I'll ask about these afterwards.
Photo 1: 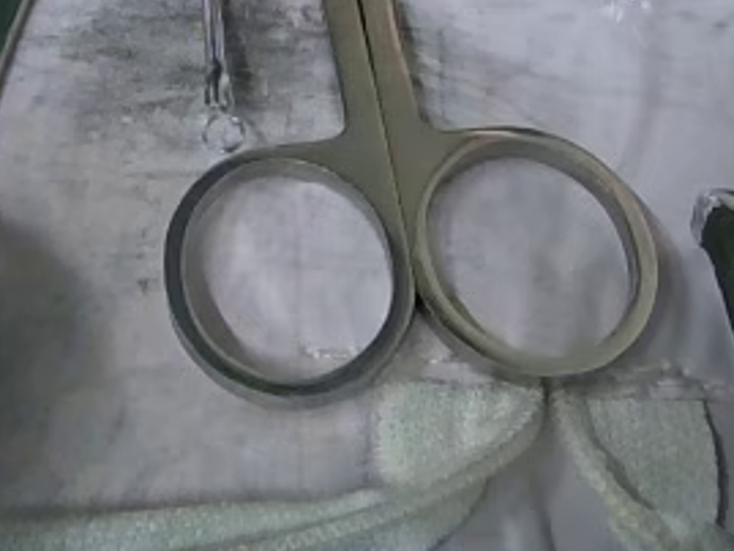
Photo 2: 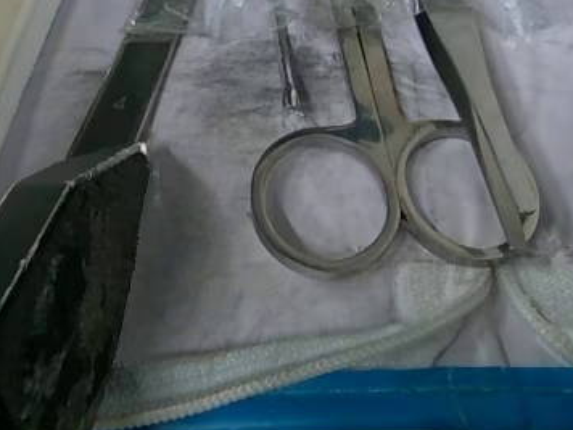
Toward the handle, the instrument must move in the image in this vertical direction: down.
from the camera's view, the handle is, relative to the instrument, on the left.
